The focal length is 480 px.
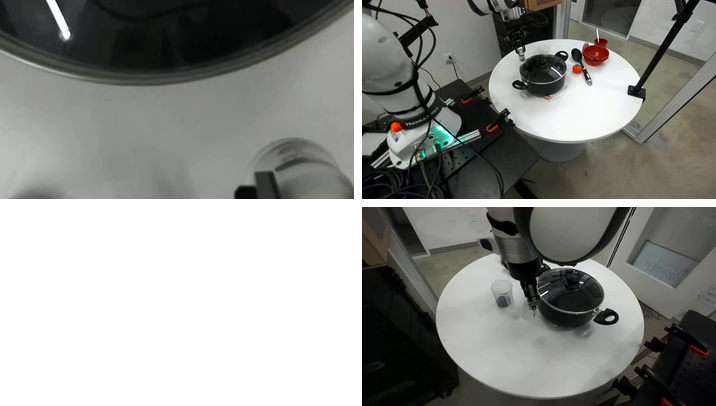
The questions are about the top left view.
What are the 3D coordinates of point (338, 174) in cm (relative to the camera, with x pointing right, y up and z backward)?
(5.6, -2.6, -16.1)

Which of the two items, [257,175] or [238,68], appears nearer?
[257,175]

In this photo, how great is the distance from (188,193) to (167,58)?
88mm

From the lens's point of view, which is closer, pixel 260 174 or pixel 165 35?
pixel 260 174

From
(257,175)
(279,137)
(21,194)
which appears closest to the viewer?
(257,175)

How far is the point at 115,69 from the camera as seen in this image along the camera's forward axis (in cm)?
22.2

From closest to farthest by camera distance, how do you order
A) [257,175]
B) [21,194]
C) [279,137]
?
[257,175], [279,137], [21,194]

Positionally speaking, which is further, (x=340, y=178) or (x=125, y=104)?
(x=125, y=104)

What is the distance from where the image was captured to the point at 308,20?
0.657ft

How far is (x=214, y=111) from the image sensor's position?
0.305m

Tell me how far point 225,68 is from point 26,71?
16.7 cm

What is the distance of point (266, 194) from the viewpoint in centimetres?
14.3

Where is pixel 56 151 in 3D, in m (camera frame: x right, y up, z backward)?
(-0.079, -0.035, -0.330)

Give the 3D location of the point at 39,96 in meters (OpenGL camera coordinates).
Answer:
(-0.089, 0.001, -0.328)

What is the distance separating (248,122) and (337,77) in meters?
0.061

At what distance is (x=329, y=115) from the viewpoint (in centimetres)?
29.0

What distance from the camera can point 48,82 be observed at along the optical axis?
0.326m

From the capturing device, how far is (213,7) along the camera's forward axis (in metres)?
0.303

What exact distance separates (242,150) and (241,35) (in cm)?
7.1

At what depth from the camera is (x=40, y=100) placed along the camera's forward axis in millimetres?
329

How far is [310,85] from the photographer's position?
292 mm

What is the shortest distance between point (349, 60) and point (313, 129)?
0.154ft

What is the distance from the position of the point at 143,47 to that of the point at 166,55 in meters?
0.016
